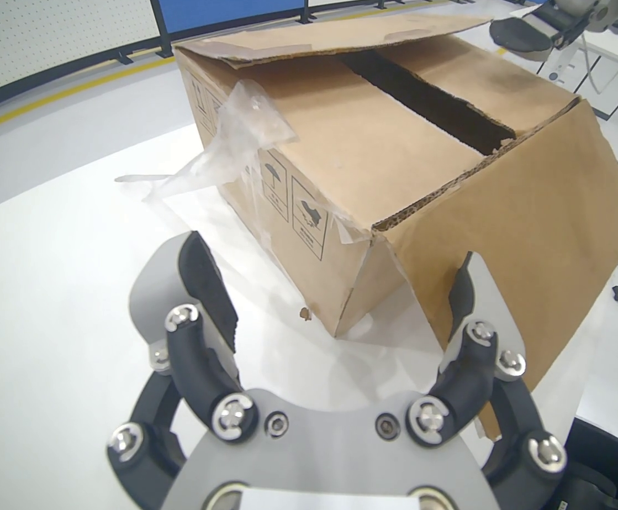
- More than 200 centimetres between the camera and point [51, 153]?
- No.
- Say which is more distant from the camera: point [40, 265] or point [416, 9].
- Point [416, 9].
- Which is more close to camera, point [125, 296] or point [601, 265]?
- Point [601, 265].
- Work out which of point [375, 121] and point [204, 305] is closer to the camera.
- Point [204, 305].
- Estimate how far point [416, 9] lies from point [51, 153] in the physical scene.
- Approximately 413.5 centimetres.
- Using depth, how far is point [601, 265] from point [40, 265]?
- Approximately 52.1 centimetres.
